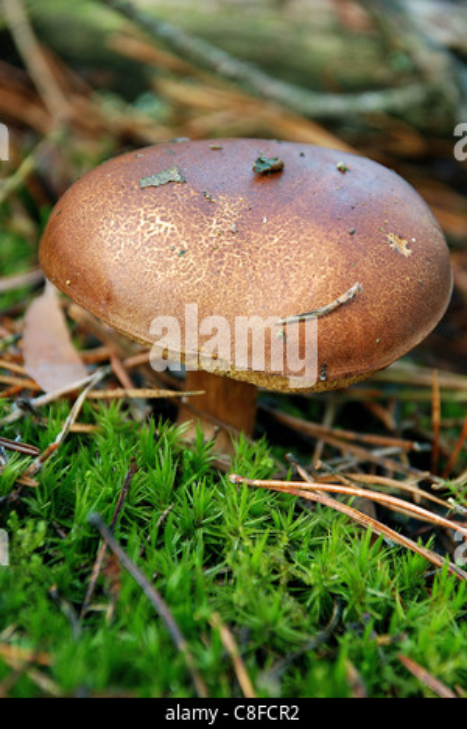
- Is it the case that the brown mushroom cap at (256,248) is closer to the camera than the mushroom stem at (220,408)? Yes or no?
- Yes.
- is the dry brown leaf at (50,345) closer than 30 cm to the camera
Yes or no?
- Yes.
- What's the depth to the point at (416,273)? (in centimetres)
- 15 cm.
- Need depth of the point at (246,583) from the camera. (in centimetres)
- 13 cm.
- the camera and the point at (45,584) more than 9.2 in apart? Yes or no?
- No.
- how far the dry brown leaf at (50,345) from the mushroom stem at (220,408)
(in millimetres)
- 42 mm.
